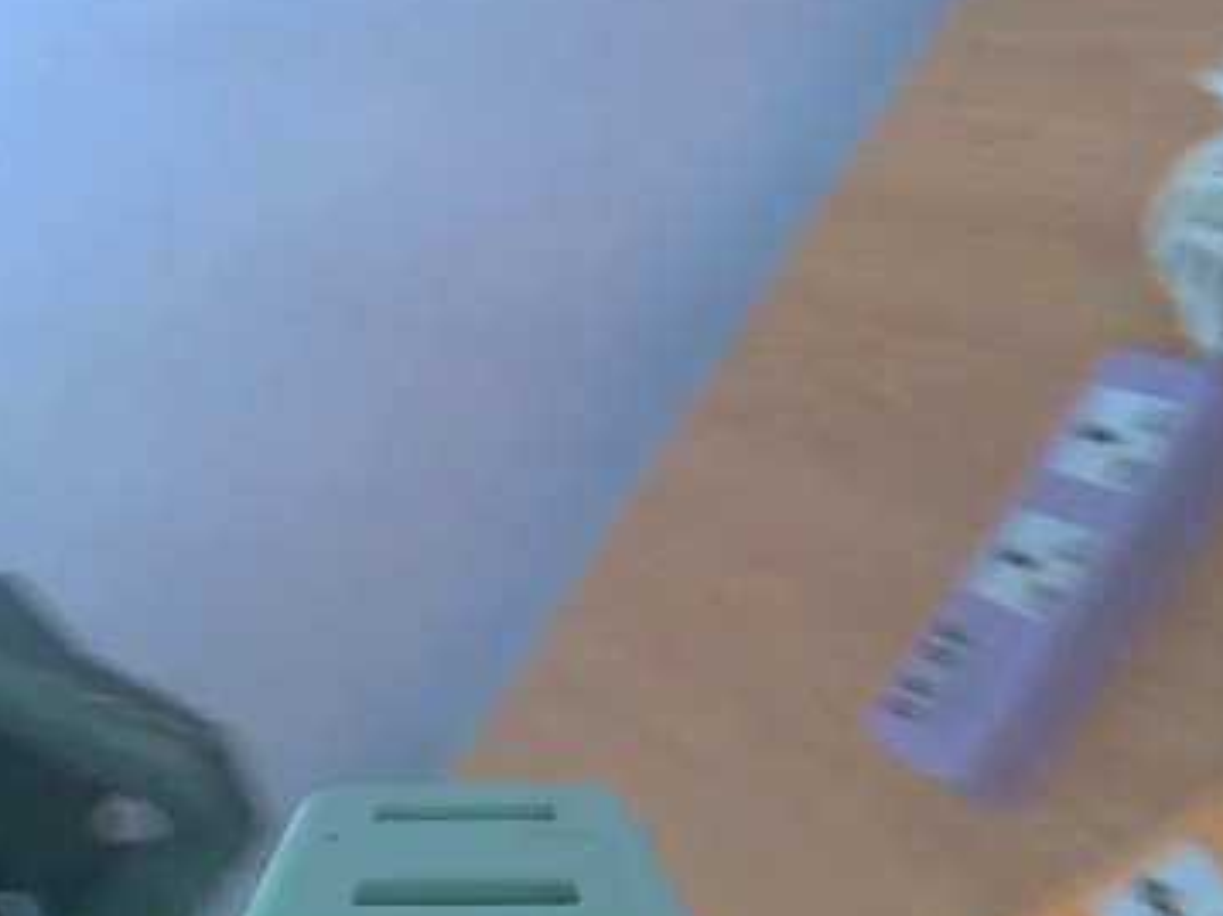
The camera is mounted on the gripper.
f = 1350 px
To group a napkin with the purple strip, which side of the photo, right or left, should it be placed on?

Right

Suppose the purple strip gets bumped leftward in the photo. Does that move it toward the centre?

Yes

